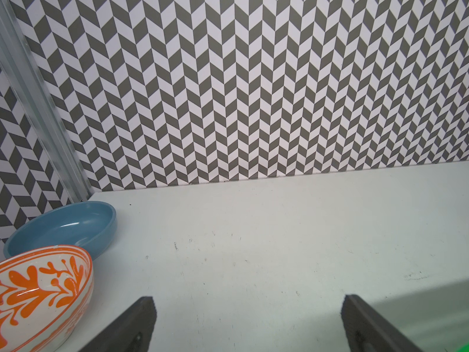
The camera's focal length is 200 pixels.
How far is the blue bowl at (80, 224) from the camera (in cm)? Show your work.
Real size: about 14.6 cm
Edge pixels: (18, 229), (115, 230)
Size in pixels = sqrt((115 - 18)^2 + (230 - 229)^2) = 97 px
Depth = focal length * real size / size in pixels = 200 * 14.6 / 97 = 30.1 cm
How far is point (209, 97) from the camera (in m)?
0.407
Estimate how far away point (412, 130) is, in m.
0.506
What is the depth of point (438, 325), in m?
0.212
